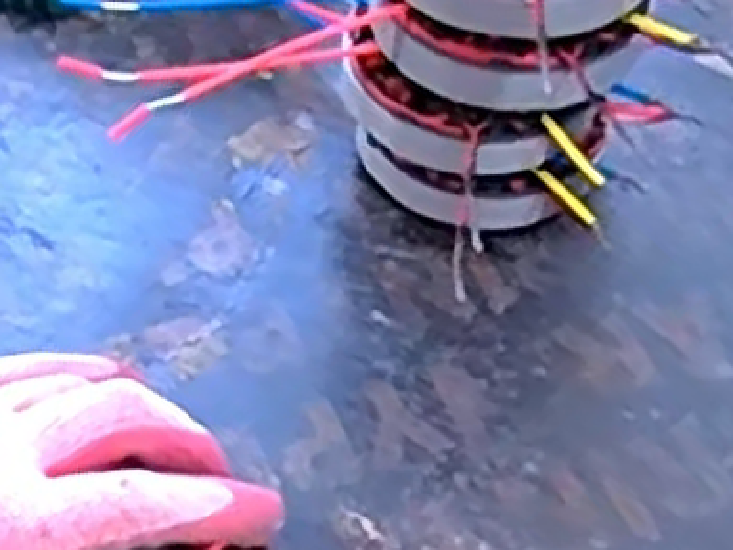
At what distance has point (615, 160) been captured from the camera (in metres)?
0.519

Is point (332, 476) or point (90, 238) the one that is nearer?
point (332, 476)

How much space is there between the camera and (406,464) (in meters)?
0.438

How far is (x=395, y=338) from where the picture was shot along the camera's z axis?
0.467m

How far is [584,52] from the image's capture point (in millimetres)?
424

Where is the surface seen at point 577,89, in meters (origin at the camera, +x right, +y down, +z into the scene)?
(0.063, -0.057, 0.431)

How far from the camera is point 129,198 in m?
0.497

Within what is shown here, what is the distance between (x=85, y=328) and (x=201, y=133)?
0.324ft

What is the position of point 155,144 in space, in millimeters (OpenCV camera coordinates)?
(-79, -49, 513)

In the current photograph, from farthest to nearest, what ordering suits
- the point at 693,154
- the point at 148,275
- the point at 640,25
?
the point at 693,154 → the point at 148,275 → the point at 640,25

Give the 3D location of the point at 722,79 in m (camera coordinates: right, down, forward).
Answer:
(0.135, -0.075, 0.551)

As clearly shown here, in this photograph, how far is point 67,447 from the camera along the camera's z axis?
0.353 m

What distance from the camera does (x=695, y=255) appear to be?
50.0cm

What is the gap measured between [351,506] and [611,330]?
0.111 m

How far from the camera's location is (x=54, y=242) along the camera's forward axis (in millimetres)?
481

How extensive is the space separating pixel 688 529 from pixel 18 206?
0.820 ft

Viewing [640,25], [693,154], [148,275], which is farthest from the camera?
[693,154]

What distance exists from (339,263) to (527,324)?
67mm

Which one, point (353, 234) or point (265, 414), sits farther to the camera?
point (353, 234)

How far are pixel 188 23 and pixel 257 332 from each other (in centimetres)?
14.5

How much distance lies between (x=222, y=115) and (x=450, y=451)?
0.164m

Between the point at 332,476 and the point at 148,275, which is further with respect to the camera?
the point at 148,275

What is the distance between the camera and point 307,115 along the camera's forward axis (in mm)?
525
